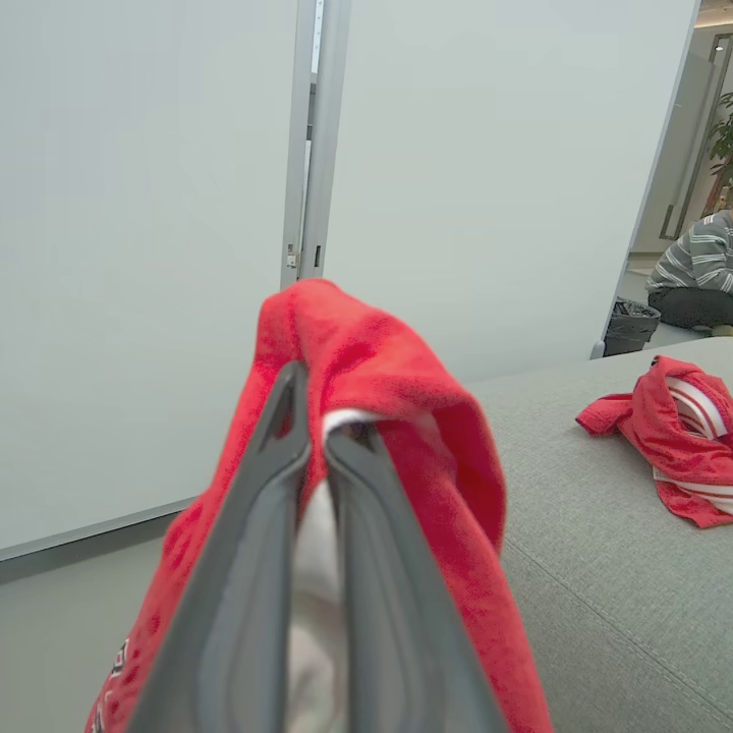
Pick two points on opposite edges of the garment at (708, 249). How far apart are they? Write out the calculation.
True span ≈ 33.1 cm
Opposite edges: (705, 288), (711, 215)
Apparent span = √((711 - 705)² + (288 - 215)²) = 73 px
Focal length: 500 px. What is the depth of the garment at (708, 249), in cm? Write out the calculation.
Depth = focal length · true span / apparent span = 500 · 33.1 / 73 = 226.7 cm
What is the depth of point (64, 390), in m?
0.666
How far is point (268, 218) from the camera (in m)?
0.738
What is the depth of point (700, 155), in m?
3.995
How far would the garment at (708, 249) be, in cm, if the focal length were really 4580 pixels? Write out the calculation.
Depth = focal length · true span / apparent span = 4580 · 33.1 / 73 = 2076.7 cm
